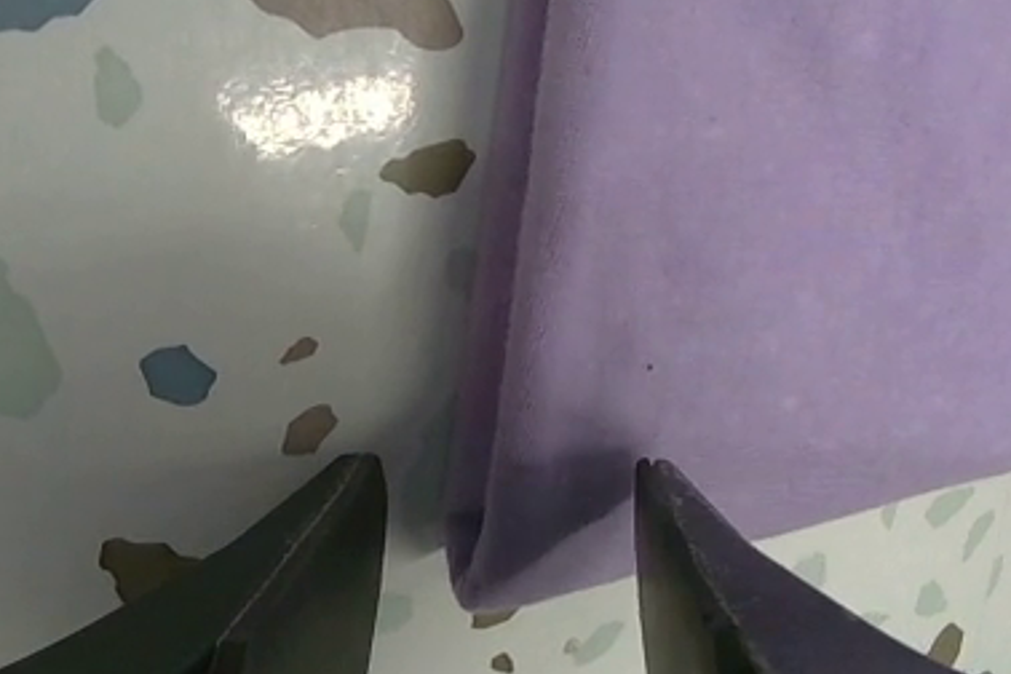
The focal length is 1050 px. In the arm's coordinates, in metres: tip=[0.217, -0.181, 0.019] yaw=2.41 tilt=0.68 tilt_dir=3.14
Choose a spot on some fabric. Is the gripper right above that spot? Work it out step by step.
Fabric: pixel (958, 25)
Going straight down, the gripper lands at: (505, 475)
Gap right in the image: about 0.080 m
Gap up in the image: about 0.057 m
Image right, in the arm's axes = (cos(yaw), sin(yaw)) = (cos(2.41), sin(2.41)) = (-0.744, 0.668)
Image up, in the arm's axes = (-sin(yaw), cos(yaw)) = (-0.668, -0.744)
Move = gap right * image right + gap up * image up = 0.080 * (-0.744, 0.668) + 0.057 * (-0.668, -0.744) = (-0.098, 0.011) m
Goal = tip + move = (0.217, -0.181) + (-0.098, 0.011) = (0.119, -0.170) m
Length of the move = sqrt((-0.098)^2 + 0.011^2) = 0.099 m
Lined up (within 0.02 m)? 0.099 >= 0.02, so no
